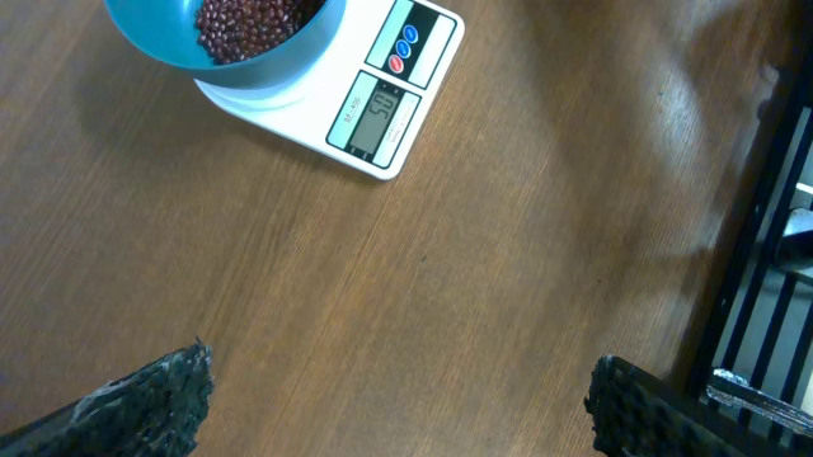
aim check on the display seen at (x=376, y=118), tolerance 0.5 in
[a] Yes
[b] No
b
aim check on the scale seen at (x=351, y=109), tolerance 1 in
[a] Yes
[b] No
b
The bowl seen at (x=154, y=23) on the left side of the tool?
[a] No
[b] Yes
b
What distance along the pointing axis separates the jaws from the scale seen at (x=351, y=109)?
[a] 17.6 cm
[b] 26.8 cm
b
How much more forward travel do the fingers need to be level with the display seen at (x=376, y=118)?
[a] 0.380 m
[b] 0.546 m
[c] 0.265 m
c
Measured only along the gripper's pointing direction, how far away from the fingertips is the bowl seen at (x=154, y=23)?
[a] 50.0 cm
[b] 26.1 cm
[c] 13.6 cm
b
